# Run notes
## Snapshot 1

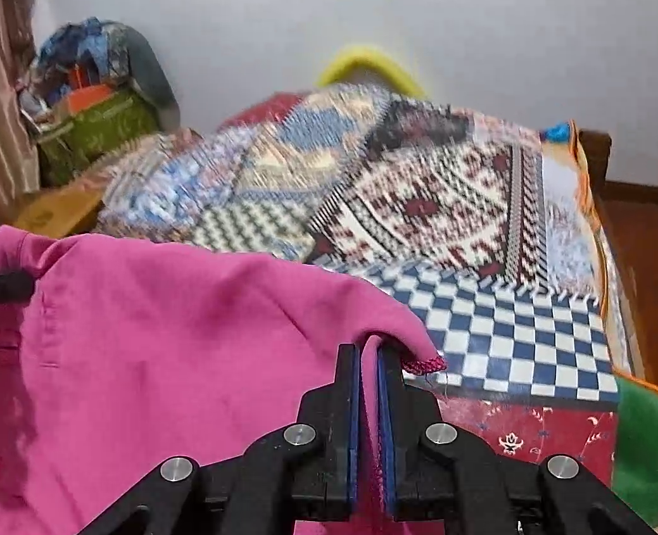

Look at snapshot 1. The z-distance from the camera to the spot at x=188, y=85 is 154.1 cm.
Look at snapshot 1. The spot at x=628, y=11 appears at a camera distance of 80.3 cm.
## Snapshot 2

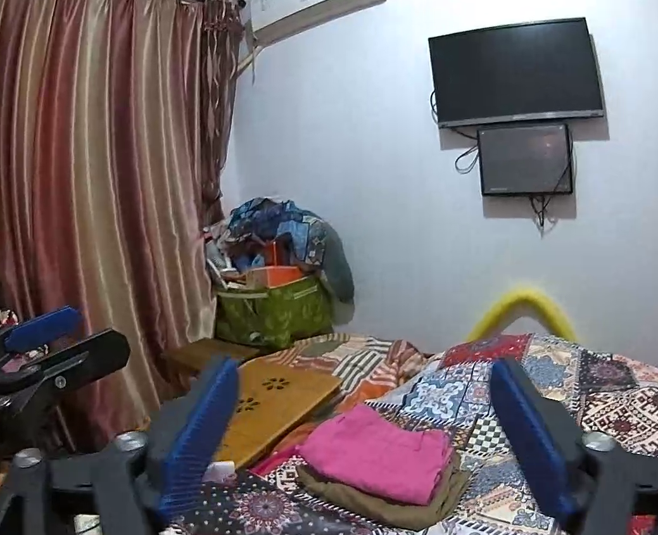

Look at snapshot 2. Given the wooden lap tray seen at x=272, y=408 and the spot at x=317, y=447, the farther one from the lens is the wooden lap tray seen at x=272, y=408.
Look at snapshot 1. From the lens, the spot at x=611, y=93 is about 103.2 cm away.
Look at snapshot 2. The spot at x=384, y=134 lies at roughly 182.0 cm from the camera.
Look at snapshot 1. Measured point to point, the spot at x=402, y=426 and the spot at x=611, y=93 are 152.3 cm apart.
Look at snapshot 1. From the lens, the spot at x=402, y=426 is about 8.3 cm away.
